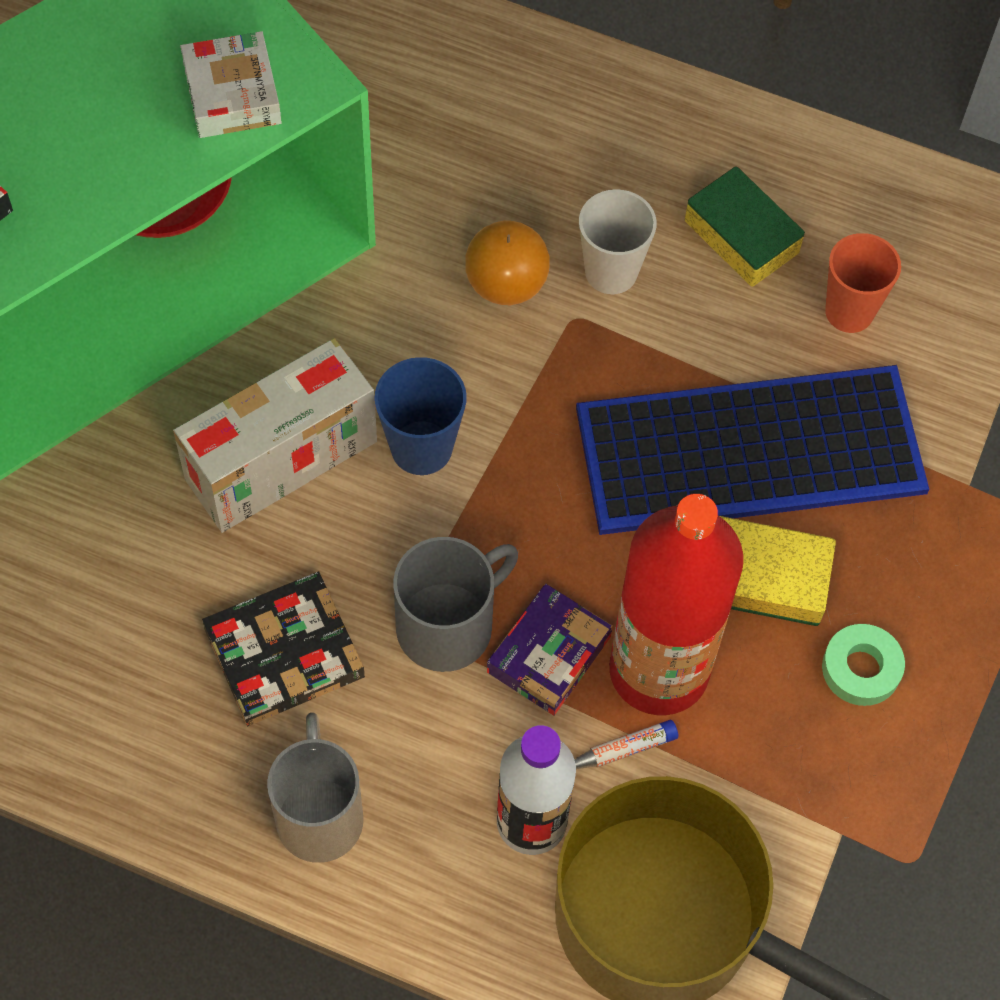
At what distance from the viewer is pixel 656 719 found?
1.853 metres

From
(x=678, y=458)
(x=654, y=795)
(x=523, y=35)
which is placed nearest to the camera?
(x=654, y=795)

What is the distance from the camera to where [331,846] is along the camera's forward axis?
175.9cm

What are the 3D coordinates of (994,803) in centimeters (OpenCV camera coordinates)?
(63.4, 38.9, 276.7)

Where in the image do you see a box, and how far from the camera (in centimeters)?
[283,648], 184.8 centimeters

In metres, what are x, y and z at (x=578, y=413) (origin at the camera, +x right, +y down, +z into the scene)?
(0.072, -0.079, 1.969)

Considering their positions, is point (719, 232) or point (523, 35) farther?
point (523, 35)

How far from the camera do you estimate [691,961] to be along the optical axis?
175.8cm

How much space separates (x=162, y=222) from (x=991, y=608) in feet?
2.782

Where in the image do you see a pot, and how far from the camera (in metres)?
[673, 897], 1.781 metres

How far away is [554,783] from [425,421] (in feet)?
1.423

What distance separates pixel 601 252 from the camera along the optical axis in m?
1.962

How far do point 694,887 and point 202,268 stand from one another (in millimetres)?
739

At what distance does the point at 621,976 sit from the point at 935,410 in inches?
25.14

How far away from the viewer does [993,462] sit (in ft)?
9.789

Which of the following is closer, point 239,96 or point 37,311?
point 239,96

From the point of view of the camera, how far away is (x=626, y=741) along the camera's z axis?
182.5 cm

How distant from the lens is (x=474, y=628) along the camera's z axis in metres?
1.804

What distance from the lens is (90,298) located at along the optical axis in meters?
2.017
